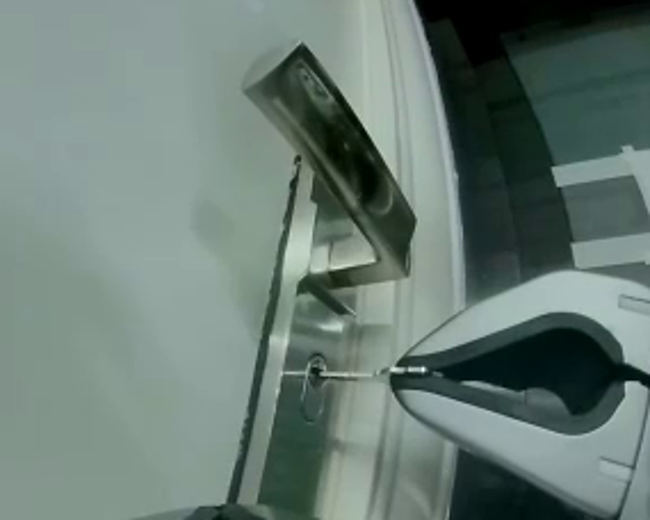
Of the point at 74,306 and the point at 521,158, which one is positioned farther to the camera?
the point at 521,158

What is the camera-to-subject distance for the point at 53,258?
8.7 centimetres

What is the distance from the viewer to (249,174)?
182 millimetres

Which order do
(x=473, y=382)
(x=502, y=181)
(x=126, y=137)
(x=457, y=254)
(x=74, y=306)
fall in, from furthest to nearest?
(x=502, y=181)
(x=457, y=254)
(x=473, y=382)
(x=126, y=137)
(x=74, y=306)

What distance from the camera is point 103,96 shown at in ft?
0.380

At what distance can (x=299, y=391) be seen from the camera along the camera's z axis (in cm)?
16.7

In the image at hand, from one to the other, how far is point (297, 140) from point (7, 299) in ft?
0.360

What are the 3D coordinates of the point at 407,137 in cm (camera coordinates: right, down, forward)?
(8.3, -12.0, 35.5)

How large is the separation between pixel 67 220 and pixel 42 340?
0.042 meters

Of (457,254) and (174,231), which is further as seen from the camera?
(457,254)

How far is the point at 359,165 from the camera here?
142 millimetres

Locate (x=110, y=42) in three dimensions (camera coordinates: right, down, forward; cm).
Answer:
(-8.3, -10.0, 12.3)

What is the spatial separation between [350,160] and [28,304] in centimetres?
12.5

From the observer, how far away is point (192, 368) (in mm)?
126

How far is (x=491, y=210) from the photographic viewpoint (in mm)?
589

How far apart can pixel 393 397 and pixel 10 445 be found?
0.702 feet

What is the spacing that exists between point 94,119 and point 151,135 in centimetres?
2.6

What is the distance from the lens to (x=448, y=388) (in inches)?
5.32

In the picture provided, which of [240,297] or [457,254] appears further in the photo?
[457,254]

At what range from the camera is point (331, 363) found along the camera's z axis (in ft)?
0.636

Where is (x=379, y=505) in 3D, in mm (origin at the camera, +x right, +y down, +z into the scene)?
(43, 150, 188)

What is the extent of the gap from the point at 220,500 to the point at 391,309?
16.8cm

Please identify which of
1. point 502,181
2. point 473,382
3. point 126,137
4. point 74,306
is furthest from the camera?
point 502,181
